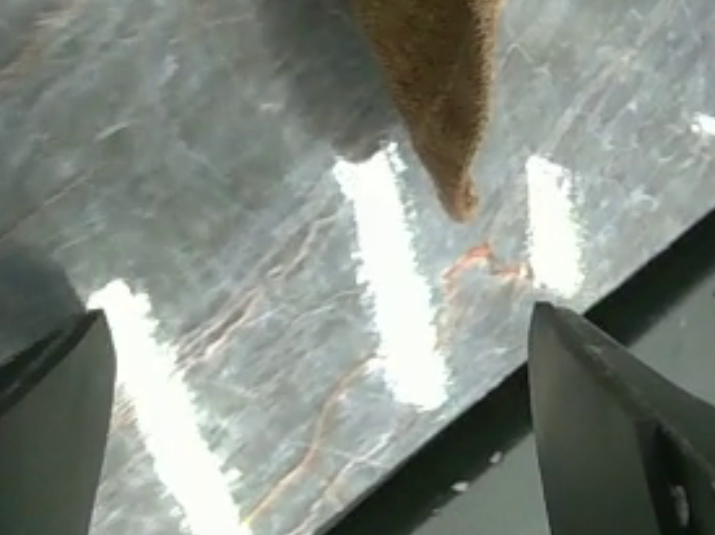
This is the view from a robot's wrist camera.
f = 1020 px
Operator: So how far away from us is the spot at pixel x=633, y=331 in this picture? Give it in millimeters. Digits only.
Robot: 268
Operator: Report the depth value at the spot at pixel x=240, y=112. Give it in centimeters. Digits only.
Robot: 15.4
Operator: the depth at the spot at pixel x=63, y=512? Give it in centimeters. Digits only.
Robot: 12.2
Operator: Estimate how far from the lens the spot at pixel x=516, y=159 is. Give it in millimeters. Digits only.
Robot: 204
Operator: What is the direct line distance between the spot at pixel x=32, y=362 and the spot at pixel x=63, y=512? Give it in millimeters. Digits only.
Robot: 18
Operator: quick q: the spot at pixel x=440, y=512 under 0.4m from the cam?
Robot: Yep
